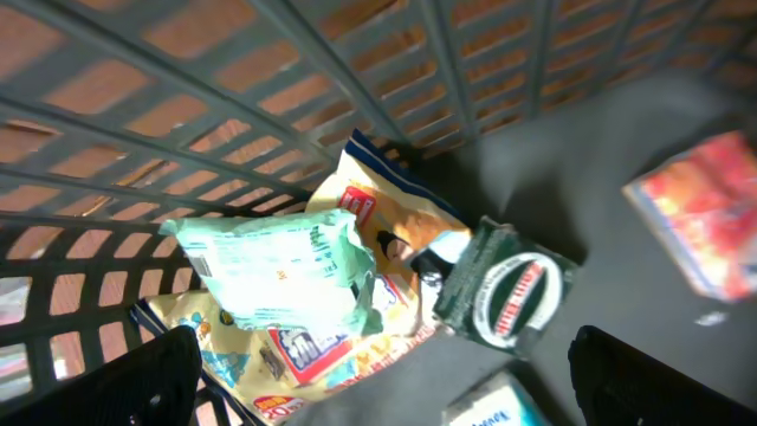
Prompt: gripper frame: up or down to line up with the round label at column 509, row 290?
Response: Down.

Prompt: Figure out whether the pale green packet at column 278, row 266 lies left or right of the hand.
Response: Left.

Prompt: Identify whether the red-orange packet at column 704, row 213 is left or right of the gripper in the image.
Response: Right.

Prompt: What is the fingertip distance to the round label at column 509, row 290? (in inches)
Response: 5.1in.

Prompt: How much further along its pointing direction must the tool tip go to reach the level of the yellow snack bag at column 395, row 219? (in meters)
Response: 0.103m.

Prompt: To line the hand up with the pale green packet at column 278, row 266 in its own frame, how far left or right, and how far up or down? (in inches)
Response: Left 1.9in; down 1.2in.

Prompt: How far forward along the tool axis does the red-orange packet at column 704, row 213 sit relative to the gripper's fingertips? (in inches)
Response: 4.0in.

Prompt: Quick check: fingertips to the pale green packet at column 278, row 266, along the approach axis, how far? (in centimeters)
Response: 8.1cm.

